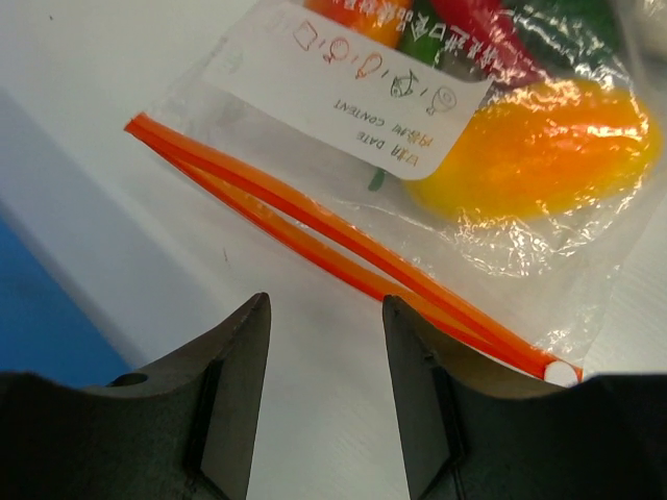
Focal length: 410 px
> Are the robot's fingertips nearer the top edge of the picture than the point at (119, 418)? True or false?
True.
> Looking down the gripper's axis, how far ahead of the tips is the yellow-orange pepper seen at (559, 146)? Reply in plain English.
It's 8.9cm.
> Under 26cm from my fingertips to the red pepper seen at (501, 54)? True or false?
true
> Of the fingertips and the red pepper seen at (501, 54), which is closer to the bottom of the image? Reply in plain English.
The fingertips are nearer the bottom of the image than the red pepper seen at (501, 54).
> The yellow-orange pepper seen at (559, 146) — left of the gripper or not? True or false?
false
